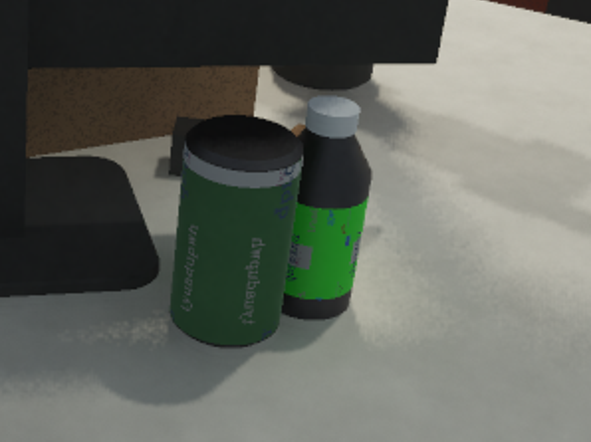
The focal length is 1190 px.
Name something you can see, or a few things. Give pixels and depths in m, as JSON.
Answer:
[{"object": "can", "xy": [235, 228], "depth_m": 0.647}, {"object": "bottle", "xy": [328, 213], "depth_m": 0.692}]

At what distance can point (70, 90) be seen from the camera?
0.861 metres

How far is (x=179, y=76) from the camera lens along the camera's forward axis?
0.909 metres

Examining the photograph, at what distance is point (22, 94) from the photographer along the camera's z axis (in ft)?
2.297

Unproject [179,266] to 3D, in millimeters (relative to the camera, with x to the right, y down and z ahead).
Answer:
(-66, 26, 679)

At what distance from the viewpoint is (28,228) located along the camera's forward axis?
759 millimetres

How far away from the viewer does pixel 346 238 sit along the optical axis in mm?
706

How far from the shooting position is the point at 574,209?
0.904 meters

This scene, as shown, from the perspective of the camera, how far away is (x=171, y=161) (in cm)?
86.6

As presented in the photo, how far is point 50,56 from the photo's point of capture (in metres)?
0.722
